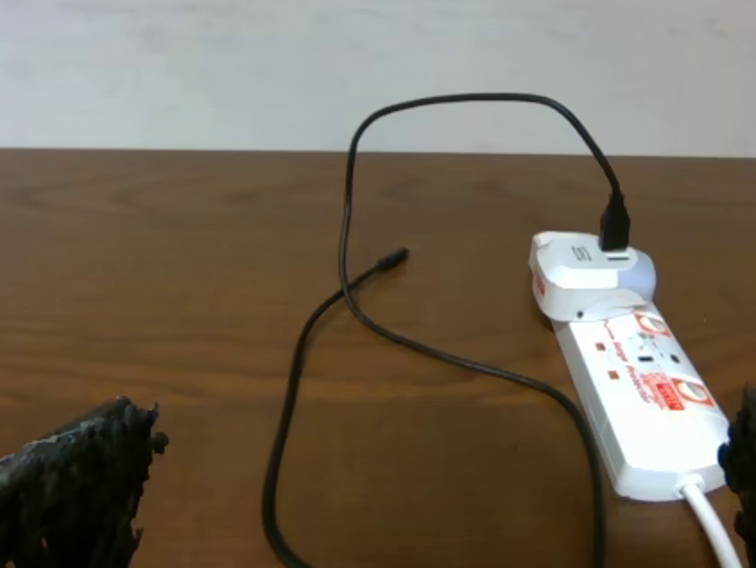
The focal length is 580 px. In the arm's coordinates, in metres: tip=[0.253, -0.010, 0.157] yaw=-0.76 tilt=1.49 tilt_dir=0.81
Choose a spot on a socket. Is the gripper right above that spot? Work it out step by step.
Socket: at (638, 380)
Going straight down, the gripper lands: below the picture
Gap right in the picture ≈ 0.110 m
Gap up in the picture ≈ 0.163 m
Picture right, in the arm's axes = (cos(yaw), sin(yaw)) = (cos(-0.76), sin(-0.76)) = (0.725, -0.689)
Picture up, in the arm's axes = (-sin(yaw), cos(yaw)) = (0.689, 0.725)
Move = gap right × picture right + gap up × picture up = 0.110 × (0.725, -0.689) + 0.163 × (0.689, 0.725) = (0.192, 0.042) m
Goal = tip + move = (0.253, -0.010) + (0.192, 0.042) = (0.445, 0.032) m
Length of the move = √(0.192² + 0.042²) = 0.197 m
Lined up (within 0.02 m)? 0.197 ≥ 0.02, so no
